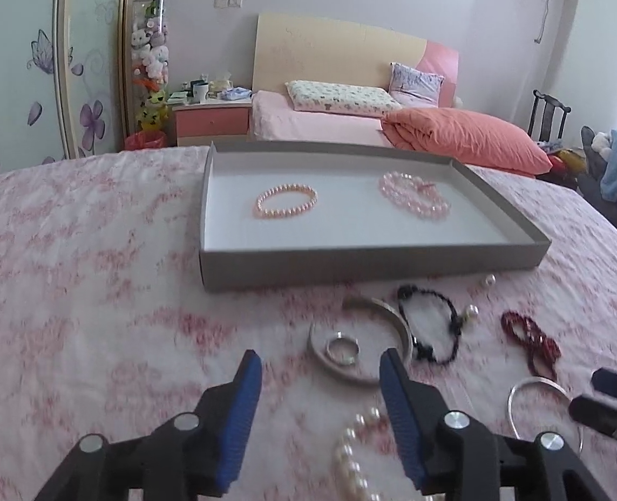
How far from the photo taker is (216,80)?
1.878 metres

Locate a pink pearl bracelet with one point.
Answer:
[286, 203]

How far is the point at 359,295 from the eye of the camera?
233 millimetres

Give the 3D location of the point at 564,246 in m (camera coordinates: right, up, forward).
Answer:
(0.339, 0.013, 0.346)

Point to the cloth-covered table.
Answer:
(53, 304)

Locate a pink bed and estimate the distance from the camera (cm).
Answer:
[323,121], 160.1 cm

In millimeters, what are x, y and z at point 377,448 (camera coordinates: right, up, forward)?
(34, -100, 144)

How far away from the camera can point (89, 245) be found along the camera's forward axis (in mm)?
243

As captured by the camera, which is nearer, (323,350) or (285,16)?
(323,350)

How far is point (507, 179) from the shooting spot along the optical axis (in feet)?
1.667

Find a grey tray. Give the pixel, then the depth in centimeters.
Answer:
[366,261], 22.7 centimeters

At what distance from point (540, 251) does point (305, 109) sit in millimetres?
1662

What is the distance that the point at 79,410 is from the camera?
0.134 m

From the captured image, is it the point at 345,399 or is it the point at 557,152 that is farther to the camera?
the point at 557,152

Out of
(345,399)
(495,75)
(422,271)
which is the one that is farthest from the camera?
(495,75)

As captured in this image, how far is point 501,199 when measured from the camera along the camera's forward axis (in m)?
0.345

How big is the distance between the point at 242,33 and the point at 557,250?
85.11 inches

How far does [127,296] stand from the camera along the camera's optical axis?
0.674 feet

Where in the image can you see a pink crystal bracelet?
(413, 196)

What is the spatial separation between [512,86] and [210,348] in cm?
323.8

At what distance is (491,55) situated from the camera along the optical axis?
210.6 cm

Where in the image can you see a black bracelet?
[431, 326]

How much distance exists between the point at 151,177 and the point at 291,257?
0.237m
